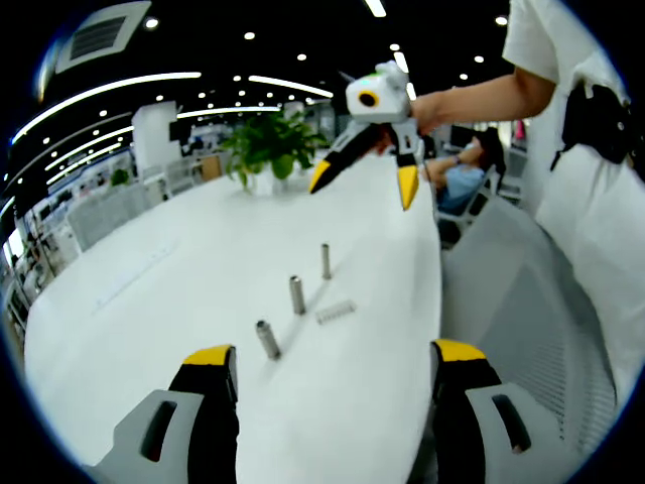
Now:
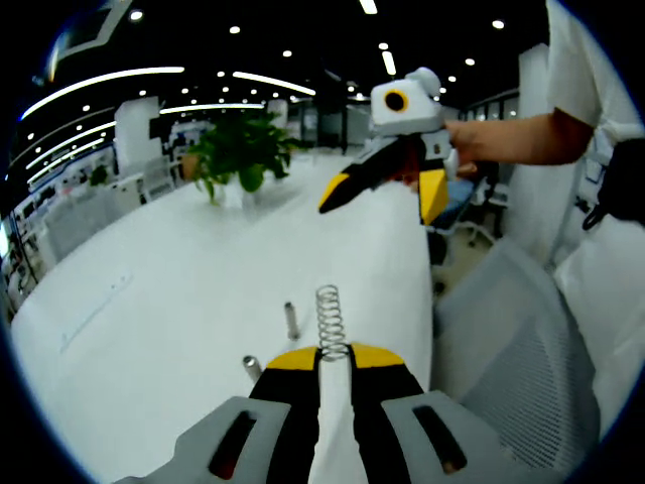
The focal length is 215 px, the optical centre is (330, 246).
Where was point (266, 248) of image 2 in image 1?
[298, 221]
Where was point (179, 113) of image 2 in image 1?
[196, 117]
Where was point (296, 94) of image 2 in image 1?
[312, 96]
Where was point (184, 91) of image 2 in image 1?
[201, 95]
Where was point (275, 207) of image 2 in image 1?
[301, 193]
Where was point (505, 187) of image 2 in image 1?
[518, 179]
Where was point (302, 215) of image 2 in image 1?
[326, 197]
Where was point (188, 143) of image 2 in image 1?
[206, 146]
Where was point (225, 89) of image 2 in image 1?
[241, 93]
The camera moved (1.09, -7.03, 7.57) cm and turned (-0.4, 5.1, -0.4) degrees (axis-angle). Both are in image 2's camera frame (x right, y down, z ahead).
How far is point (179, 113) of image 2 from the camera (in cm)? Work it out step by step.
Match in image 1: (196, 117)
Lens distortion: too large to triangulate
Depth ≈ 373.1 cm
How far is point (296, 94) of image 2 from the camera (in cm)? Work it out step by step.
Match in image 1: (312, 96)
Lens distortion: too large to triangulate
Depth ≈ 461.7 cm
